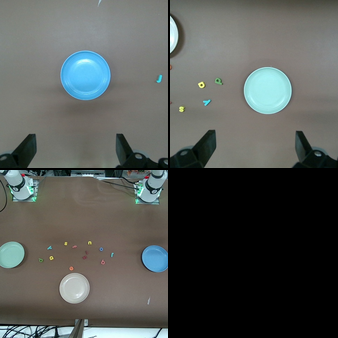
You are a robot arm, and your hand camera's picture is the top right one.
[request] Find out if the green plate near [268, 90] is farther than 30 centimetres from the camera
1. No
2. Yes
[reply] 2.
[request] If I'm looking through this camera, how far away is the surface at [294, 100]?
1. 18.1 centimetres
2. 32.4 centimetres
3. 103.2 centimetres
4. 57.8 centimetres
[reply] 4.
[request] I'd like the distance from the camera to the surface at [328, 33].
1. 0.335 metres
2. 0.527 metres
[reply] 2.
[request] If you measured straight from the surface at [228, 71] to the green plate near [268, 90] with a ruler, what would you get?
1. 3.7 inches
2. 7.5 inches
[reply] 2.
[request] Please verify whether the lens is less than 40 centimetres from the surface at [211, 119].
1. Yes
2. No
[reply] 2.
